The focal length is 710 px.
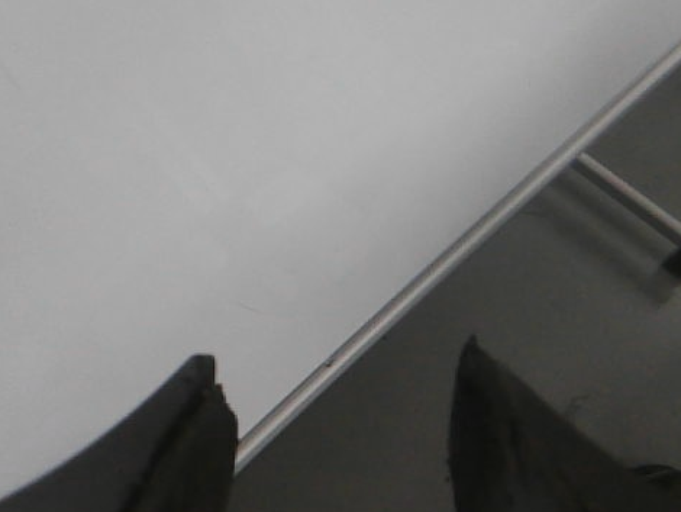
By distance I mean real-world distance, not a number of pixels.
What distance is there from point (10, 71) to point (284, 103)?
0.428ft

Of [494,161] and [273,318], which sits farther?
[494,161]

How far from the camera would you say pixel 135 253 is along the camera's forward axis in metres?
0.346

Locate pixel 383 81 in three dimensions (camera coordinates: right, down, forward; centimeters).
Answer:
(2.4, -9.8, 39.8)

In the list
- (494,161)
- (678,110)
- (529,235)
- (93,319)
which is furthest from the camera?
(678,110)

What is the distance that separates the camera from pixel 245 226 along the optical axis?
0.379 m

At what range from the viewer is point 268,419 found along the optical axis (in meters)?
0.439

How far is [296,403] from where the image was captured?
44.5 centimetres

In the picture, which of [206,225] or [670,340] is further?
[670,340]

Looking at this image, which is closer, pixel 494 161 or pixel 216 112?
pixel 216 112

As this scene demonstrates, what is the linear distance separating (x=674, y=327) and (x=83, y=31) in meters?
1.122

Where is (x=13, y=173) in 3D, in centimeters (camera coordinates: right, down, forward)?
(-13.7, -3.5, 30.1)

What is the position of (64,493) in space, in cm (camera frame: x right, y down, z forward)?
(-2.9, 2.5, 7.7)

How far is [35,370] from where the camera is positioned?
1.107 ft

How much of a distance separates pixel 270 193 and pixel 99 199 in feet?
0.299

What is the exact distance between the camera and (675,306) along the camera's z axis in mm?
1194

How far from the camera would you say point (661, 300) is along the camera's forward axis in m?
1.199

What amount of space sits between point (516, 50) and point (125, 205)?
0.874 feet

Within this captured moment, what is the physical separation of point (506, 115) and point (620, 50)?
119mm

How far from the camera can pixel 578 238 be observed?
124.7cm

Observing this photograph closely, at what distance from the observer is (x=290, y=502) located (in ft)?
3.511

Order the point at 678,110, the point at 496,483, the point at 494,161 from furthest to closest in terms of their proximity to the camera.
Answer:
the point at 678,110 > the point at 494,161 > the point at 496,483
